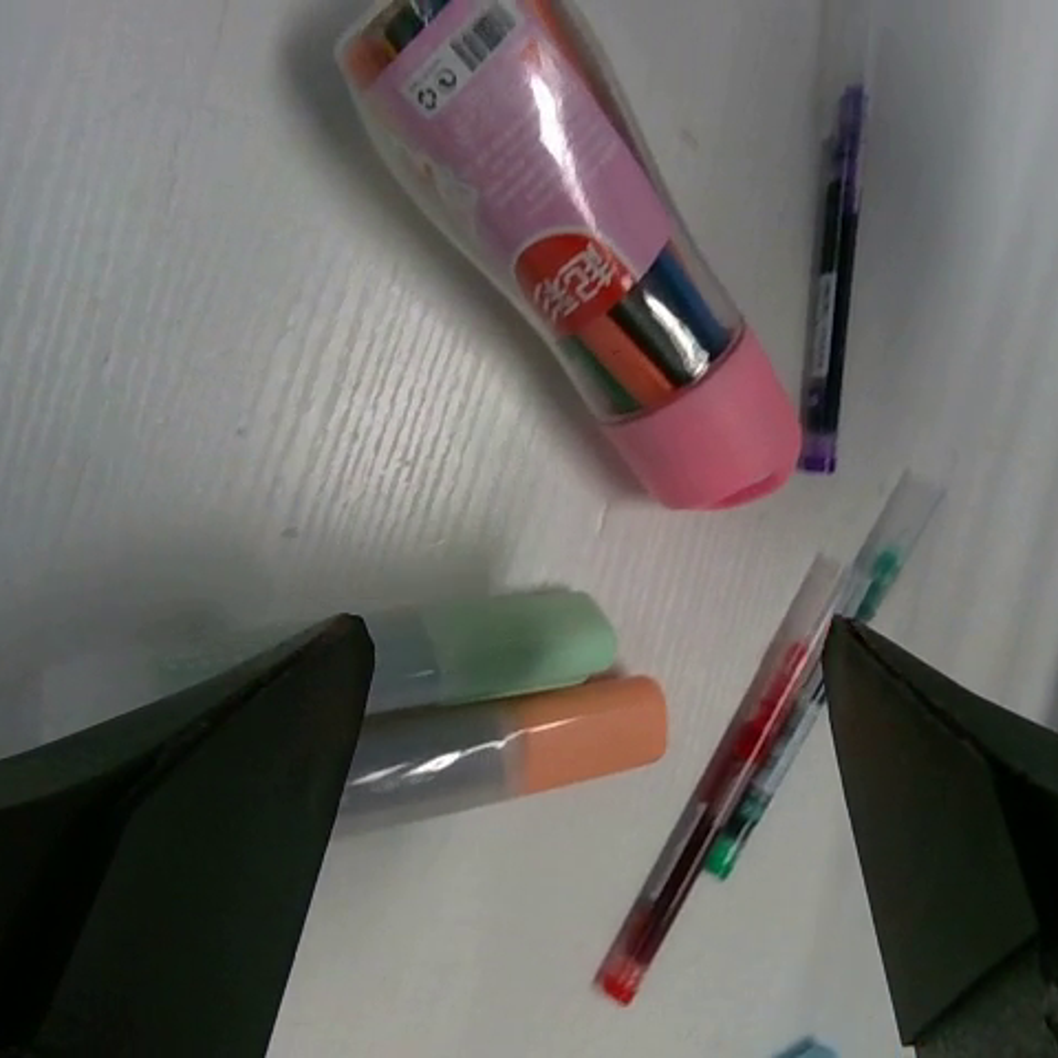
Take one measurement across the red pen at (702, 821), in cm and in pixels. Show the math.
Physical size ≈ 14.2 cm
Endpoints: (610, 997), (838, 564)
Size in pixels = √((838 - 610)² + (997 - 564)²) = 489 px
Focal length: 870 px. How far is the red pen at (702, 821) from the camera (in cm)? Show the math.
Distance = focal length · physical size / size in pixels = 870 · 14.2 / 489 = 25.3 cm
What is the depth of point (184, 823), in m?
0.090
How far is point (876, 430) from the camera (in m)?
0.275
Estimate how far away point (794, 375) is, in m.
0.257
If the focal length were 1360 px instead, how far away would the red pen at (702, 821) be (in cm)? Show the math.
Distance = focal length · physical size / size in pixels = 1360 · 14.2 / 489 = 39.5 cm
